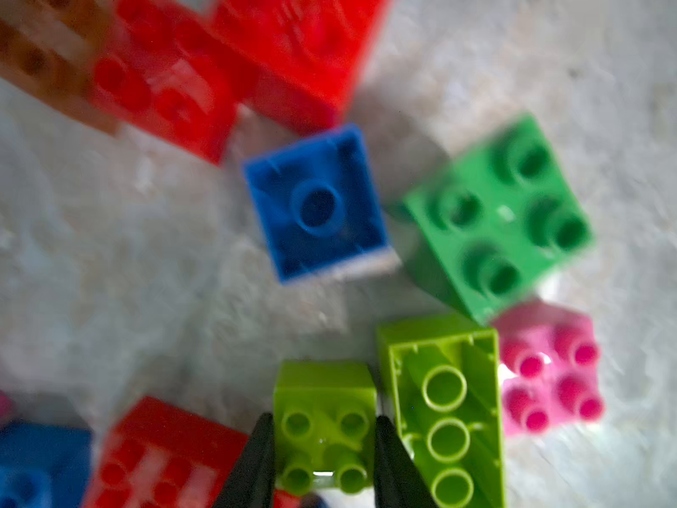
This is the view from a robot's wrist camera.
<question>Taking x as the pixel column, increasing rightward, which object would argmin over x return: the small square lime-green four-stud brick at <322, 448> or the long lime-green brick at <444, 417>?</question>
<answer>the small square lime-green four-stud brick</answer>
<question>Suppose the robot is aiming for the small square lime-green four-stud brick at <322, 448> but is positioned above the long lime-green brick at <444, 417> by mistake. To fix this, should it move left or right?</question>
<answer>left</answer>
